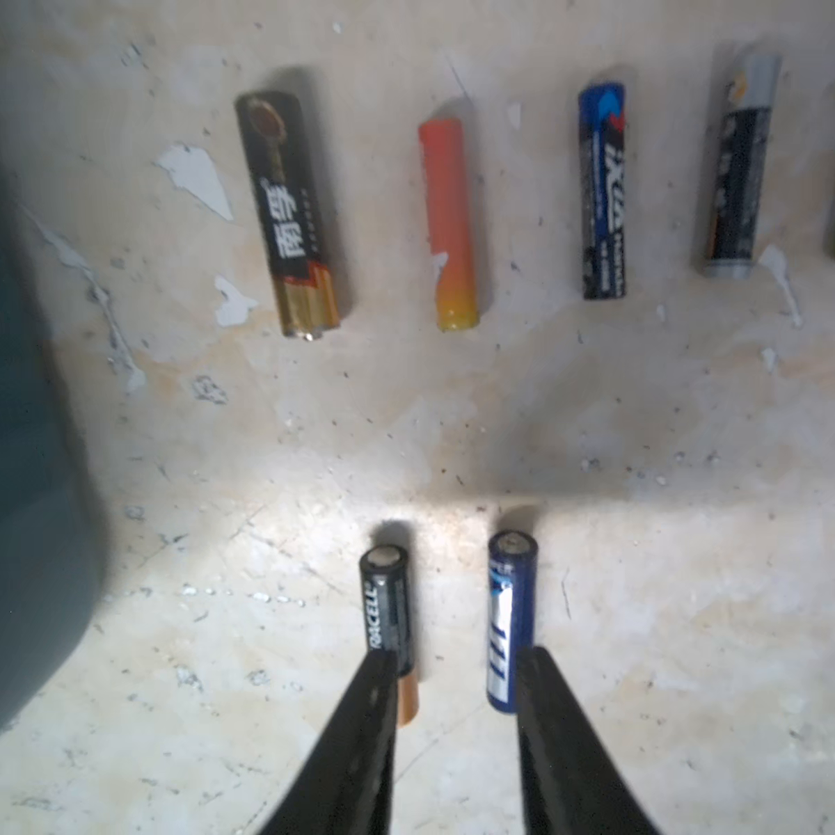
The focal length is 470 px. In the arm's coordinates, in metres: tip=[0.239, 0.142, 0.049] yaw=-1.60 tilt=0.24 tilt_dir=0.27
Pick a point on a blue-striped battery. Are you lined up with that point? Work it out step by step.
Blue-striped battery: at (512, 549)
Where the gripper would land: (463, 562)
Gap right in the image ≈ 0.013 m
Gap up in the image ≈ 0.009 m
Image right, in the arm's axes = (cos(yaw), sin(yaw)) = (cos(-1.60), sin(-1.60)) = (-0.029, -1.000)
Image up, in the arm's axes = (-sin(yaw), cos(yaw)) = (1.000, -0.029)
Move = gap right × image right + gap up × image up = 0.013 × (-0.029, -1.000) + 0.009 × (1.000, -0.029) = (0.009, -0.013) m
Goal = tip + move = (0.239, 0.142) + (0.009, -0.013) = (0.248, 0.129) m
Distance to move = √(0.009² + (-0.013)²) = 0.016 m
Lined up (within 0.02 m)? 0.016 < 0.02, so yes
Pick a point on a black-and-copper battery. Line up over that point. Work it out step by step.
Black-and-copper battery: at (271, 123)
Where the gripper would land: (463, 562)
Gap right in the image ≈ -0.043 m
Gap up in the image ≈ 0.104 m
Image right, in the arm's axes = (cos(yaw), sin(yaw)) = (cos(-1.60), sin(-1.60)) = (-0.029, -1.000)
Image up, in the arm's axes = (-sin(yaw), cos(yaw)) = (1.000, -0.029)
Move = gap right × image right + gap up × image up = -0.043 × (-0.029, -1.000) + 0.104 × (1.000, -0.029) = (0.105, 0.040) m
Goal = tip + move = (0.239, 0.142) + (0.105, 0.040) = (0.344, 0.182) m
Distance to move = √(0.105² + 0.040²) = 0.112 m
Lined up before the move (within 0.02 m)? 0.112 ≥ 0.02, so no
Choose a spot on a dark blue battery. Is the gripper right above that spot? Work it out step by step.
Dark blue battery: at (605, 97)
Where the gripper would land: (463, 562)
Gap right in the image ≈ 0.027 m
Gap up in the image ≈ 0.109 m
Image right, in the arm's axes = (cos(yaw), sin(yaw)) = (cos(-1.60), sin(-1.60)) = (-0.029, -1.000)
Image up, in the arm's axes = (-sin(yaw), cos(yaw)) = (1.000, -0.029)
Move = gap right × image right + gap up × image up = 0.027 × (-0.029, -1.000) + 0.109 × (1.000, -0.029) = (0.108, -0.030) m
Goal = tip + move = (0.239, 0.142) + (0.108, -0.030) = (0.347, 0.112) m
Distance to move = √(0.108² + (-0.030)²) = 0.112 m
Lined up (within 0.02 m)? 0.112 ≥ 0.02, so no
